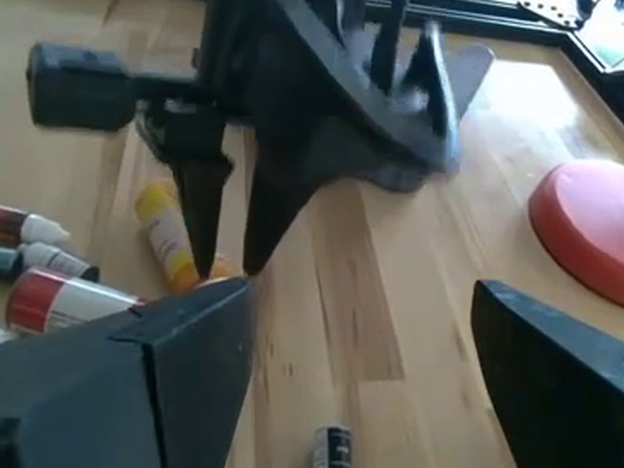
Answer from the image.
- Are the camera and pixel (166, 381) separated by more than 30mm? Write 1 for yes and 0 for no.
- 1
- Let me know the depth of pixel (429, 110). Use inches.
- 7in.
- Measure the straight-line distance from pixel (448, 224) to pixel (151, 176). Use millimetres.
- 220mm.
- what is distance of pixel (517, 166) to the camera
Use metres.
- 0.49m.
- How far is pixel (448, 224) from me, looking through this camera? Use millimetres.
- 418mm.
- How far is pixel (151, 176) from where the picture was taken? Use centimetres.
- 39cm.
